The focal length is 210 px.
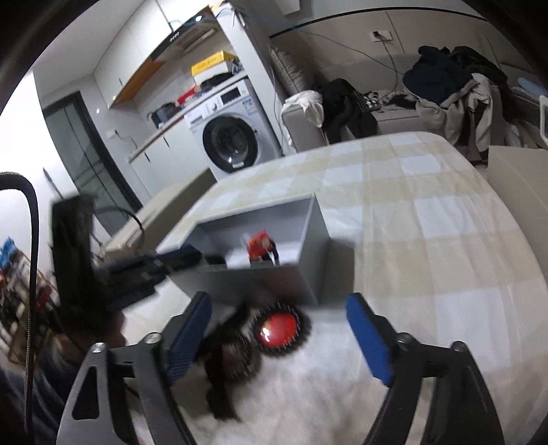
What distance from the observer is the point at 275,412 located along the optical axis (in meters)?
0.12

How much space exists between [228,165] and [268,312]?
1.50 metres

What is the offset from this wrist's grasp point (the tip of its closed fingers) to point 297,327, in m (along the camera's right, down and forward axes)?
(0.014, 0.042, 0.045)

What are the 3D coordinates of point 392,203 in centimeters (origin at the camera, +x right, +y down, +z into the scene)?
(15.3, -4.7, 25.5)

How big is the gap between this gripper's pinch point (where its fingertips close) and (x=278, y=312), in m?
0.07

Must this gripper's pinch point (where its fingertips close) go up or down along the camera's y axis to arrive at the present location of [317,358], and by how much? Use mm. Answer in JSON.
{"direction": "down", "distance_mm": 62}

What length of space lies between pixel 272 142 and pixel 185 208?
3.067ft

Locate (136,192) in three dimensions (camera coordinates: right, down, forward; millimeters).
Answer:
(-1714, -544, 2060)

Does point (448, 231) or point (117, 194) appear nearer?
point (448, 231)

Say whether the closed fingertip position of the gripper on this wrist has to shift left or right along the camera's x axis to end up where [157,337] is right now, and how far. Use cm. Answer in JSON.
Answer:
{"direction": "left", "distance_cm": 5.1}

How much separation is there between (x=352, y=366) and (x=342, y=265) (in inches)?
4.27

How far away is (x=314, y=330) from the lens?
0.17 meters

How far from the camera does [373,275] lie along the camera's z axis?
0.623 ft

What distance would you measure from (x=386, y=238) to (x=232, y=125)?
137.2cm

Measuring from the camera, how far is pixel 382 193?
0.917 ft

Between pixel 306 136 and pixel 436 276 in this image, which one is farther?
pixel 306 136

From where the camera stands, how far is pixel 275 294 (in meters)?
0.19

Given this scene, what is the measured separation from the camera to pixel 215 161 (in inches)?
59.02

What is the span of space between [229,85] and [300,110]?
1.984 ft

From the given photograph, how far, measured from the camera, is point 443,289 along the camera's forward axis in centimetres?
14.2

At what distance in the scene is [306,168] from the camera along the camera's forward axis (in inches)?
17.98

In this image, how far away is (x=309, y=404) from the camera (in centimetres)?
12.2

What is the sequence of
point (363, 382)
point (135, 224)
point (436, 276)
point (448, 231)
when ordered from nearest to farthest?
point (363, 382)
point (436, 276)
point (448, 231)
point (135, 224)

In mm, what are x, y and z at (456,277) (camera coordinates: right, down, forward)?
(162, 37, 142)

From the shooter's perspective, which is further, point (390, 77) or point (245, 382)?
point (390, 77)

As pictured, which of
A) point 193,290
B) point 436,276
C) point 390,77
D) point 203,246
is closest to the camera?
point 436,276

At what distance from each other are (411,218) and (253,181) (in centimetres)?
40.4
